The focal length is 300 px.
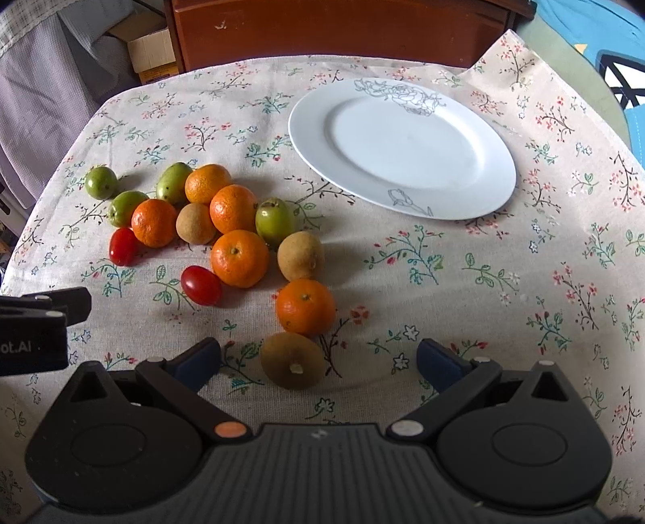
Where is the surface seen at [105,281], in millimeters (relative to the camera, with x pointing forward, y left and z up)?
(170, 147, -8)

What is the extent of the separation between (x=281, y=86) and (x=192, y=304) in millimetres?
260

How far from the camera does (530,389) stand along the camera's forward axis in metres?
0.062

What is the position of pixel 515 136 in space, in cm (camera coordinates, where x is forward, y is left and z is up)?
(25.2, -21.6, 14.7)

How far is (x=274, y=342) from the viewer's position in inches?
5.17

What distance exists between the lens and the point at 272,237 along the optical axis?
170mm

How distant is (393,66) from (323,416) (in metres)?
0.396

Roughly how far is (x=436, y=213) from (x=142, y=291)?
19.6cm

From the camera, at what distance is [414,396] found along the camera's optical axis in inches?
5.44

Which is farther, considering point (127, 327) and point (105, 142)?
point (105, 142)

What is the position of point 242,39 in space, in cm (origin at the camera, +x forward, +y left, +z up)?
(28.3, 9.5, 28.9)

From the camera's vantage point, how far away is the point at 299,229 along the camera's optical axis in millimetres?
192

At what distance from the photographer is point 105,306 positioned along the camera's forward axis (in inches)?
6.33

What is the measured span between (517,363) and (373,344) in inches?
3.59

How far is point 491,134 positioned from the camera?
238 mm

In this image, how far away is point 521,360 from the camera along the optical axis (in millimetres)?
144

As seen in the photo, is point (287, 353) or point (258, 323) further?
point (258, 323)

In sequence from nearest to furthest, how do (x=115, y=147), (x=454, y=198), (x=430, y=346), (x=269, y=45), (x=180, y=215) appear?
1. (x=430, y=346)
2. (x=180, y=215)
3. (x=454, y=198)
4. (x=115, y=147)
5. (x=269, y=45)

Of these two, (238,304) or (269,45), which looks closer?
(238,304)

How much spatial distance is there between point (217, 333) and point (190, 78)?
0.340m

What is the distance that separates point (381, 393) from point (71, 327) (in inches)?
7.90

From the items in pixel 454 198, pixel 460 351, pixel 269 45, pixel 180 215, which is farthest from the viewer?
pixel 269 45

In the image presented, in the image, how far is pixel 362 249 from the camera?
0.597 ft
